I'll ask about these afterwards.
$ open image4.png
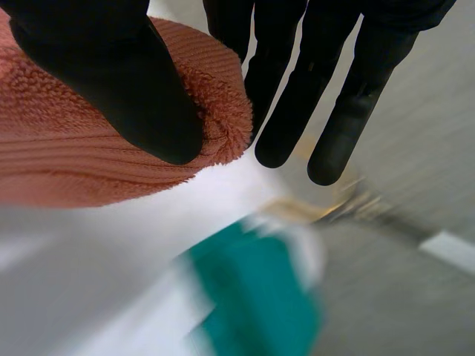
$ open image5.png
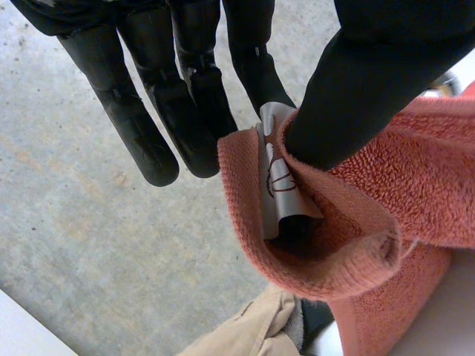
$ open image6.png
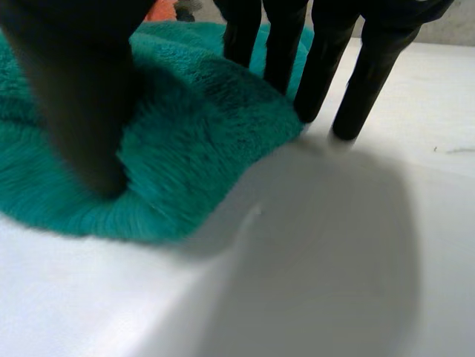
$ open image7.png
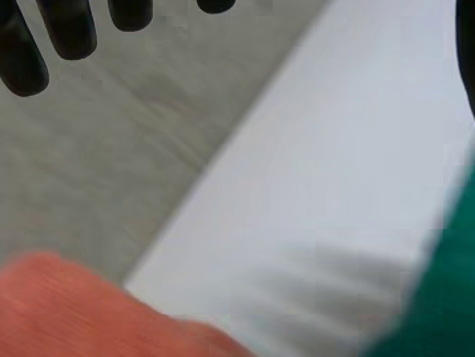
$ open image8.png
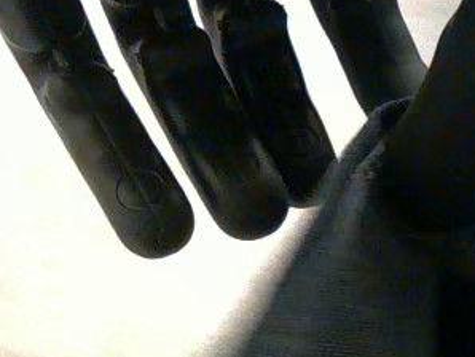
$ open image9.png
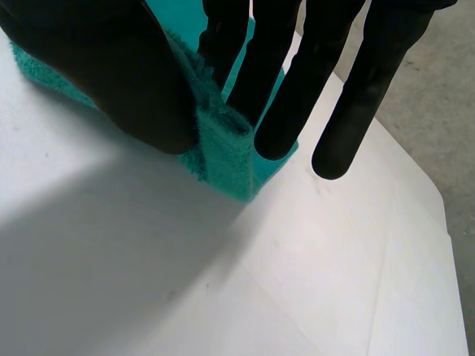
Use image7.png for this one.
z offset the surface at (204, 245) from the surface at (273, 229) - 0.085 metres
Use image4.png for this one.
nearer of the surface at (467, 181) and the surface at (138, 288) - The surface at (138, 288)
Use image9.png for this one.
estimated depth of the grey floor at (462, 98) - 0.567 metres
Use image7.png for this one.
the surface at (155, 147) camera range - 0.598 metres
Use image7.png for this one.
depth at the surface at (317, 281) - 0.302 metres
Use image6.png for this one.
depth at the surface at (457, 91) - 0.257 metres
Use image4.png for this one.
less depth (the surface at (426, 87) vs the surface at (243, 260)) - The surface at (243, 260)
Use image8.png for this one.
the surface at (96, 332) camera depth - 0.603 metres
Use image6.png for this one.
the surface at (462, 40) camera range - 0.524 metres
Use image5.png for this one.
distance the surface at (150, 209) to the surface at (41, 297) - 0.282 metres
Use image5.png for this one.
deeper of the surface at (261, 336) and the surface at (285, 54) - The surface at (285, 54)
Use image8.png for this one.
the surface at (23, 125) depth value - 0.653 metres
